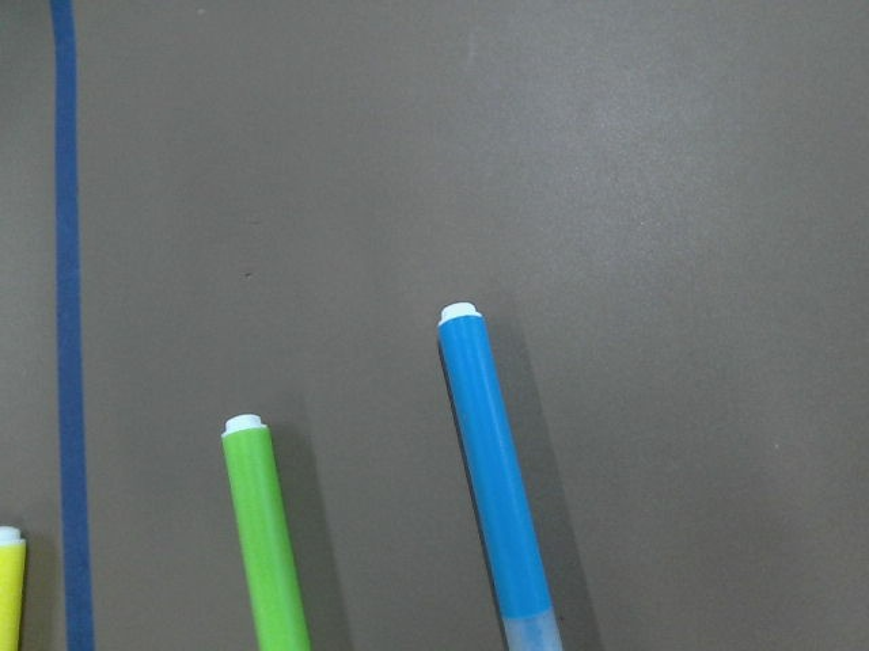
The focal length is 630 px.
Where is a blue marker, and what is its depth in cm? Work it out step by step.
Pixel: (486, 440)
Edge pixels: (471, 485), (519, 474)
Apparent size = √((519 - 471)² + (485 - 474)²) = 49 px
True size ≈ 1.5 cm
Depth = focal length · true size / apparent size = 630 · 1.5 / 49 = 19.3 cm
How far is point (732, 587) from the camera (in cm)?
18.7
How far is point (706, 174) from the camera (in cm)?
22.2
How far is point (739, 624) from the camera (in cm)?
18.4
